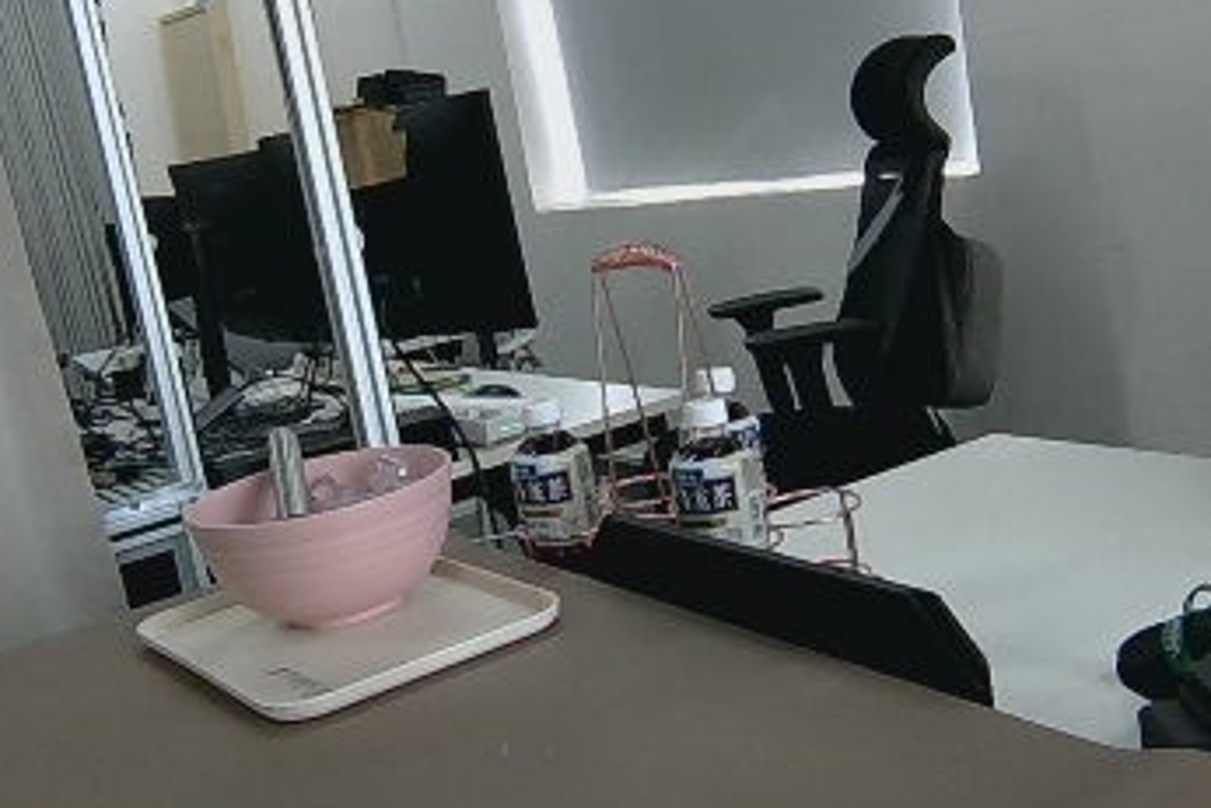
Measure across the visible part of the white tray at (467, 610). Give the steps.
Actual size: about 27.0 cm
Edge pixels: (185, 667), (555, 610)
Size in the image = sqrt((555 - 185)^2 + (667 - 610)^2) = 374 px
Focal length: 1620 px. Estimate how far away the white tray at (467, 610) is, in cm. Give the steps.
Distance from the camera = focal length * actual size / size in the image = 1620 * 27.0 / 374 = 117.0 cm
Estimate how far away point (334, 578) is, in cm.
112.9
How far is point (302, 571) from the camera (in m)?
1.124
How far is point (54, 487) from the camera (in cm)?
188.9
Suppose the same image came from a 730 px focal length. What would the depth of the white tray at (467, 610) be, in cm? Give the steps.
Distance from the camera = focal length * actual size / size in the image = 730 * 27.0 / 374 = 52.7 cm
